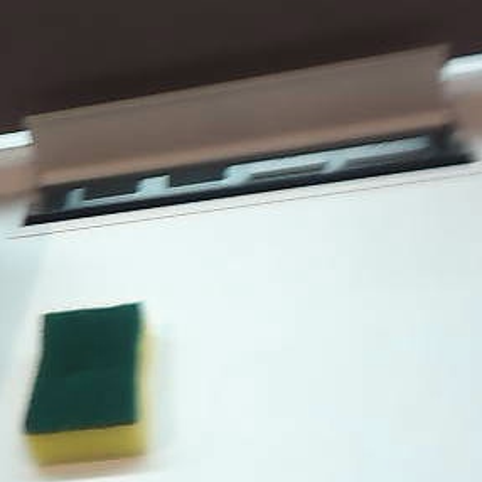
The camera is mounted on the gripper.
Say right or left: which way should the sponge move to be centred horizontally in this photo? Right.
Is the sponge wider than a width of 4 cm? Yes.
